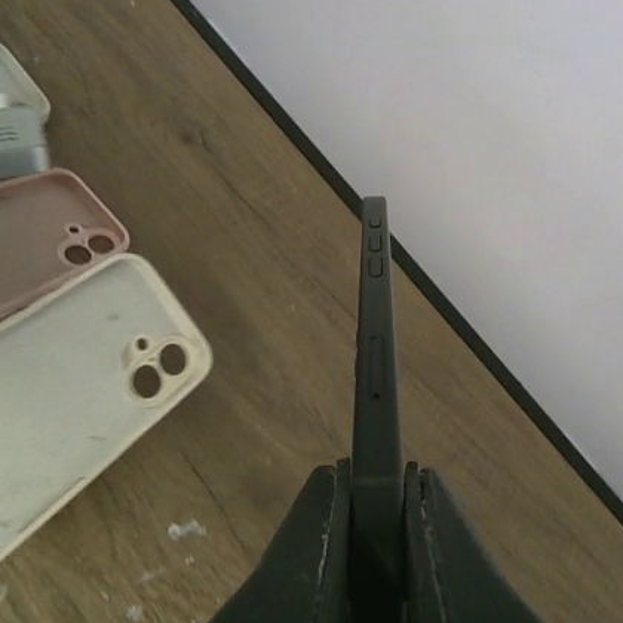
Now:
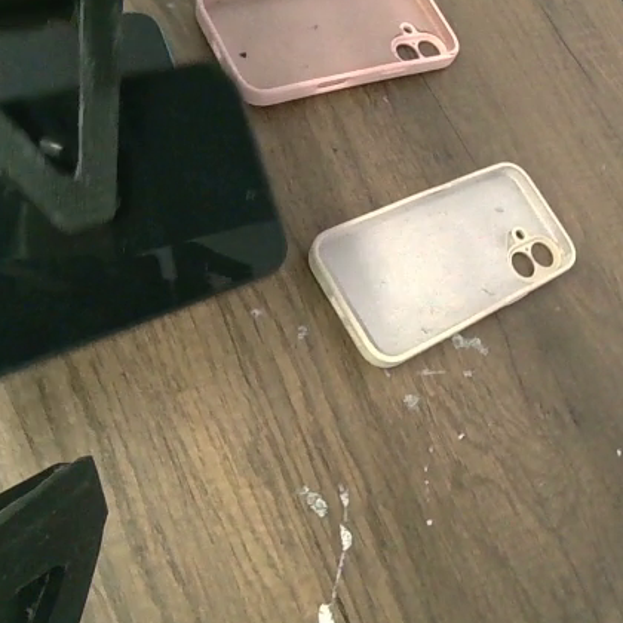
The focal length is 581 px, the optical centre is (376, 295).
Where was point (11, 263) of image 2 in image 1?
out of view
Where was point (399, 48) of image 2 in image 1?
[68, 251]
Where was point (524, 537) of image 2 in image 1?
out of view
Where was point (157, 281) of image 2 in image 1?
out of view
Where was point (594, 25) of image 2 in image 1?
[265, 171]
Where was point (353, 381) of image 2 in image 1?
[70, 621]
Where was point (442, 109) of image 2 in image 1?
hidden
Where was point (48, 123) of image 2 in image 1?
out of view
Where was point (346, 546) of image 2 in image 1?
out of view
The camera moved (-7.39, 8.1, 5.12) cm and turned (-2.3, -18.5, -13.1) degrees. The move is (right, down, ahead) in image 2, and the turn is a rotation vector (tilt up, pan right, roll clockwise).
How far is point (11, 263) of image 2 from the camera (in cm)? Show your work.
Match in image 1: out of view, so can't triangulate
Depth by eye ≈ 16.2 cm
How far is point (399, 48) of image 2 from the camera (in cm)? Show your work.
Match in image 1: (68, 251)
Lens distortion: small
With the camera's turn undone = (68, 251) rotated by (2.3, 18.5, 13.1) degrees = (295, 191)
Parallax in y = 191 − 48 = 143 px
Pixels from centre = 191 − 295 = -104 px
Depth = (focal length × move down − pixels from centre × move ahead) ÷ parallax = (581 × 8.1 − (-104) × 5.12) ÷ 143 = (4706.1 − (-532.48)) ÷ 143 = 5238.58 ÷ 143 = 36.6 cm
